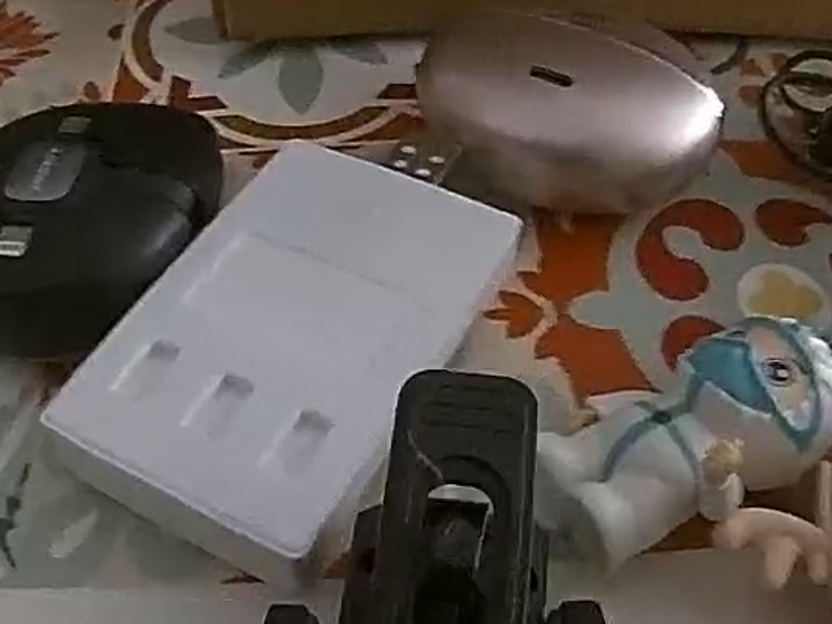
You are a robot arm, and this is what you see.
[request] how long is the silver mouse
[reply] 2.3 inches
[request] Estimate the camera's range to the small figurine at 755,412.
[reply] 5.3 inches
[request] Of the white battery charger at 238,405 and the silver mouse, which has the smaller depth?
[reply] The white battery charger
